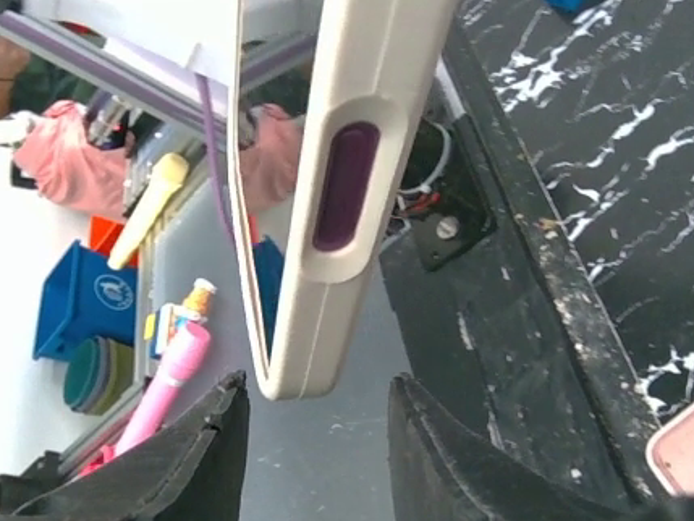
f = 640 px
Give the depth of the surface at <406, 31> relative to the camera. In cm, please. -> 6 cm
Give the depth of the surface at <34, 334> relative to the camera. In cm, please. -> 239 cm
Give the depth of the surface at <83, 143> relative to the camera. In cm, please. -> 131 cm
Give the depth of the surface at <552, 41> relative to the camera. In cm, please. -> 51 cm
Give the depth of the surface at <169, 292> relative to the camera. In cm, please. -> 88 cm
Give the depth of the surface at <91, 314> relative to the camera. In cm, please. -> 223 cm
